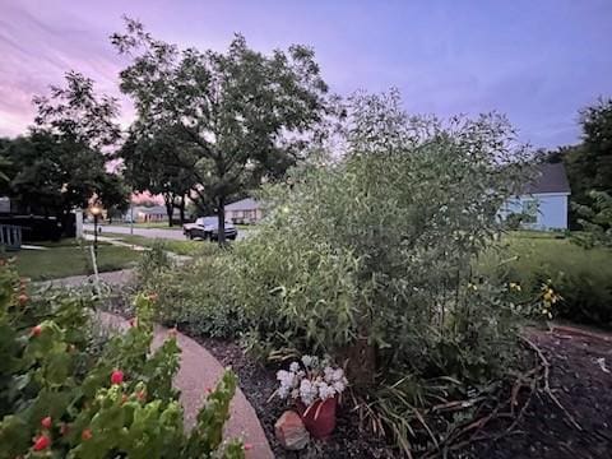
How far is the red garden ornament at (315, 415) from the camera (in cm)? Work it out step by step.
Edges: (319, 400), (319, 439)
Real span ~ 20.7 cm
Span in the image = 439 - 400 = 39 px
Focal length ~ 430 px
Depth = focal length * real span / span in the image = 430 * 20.7 / 39 = 228.2 cm
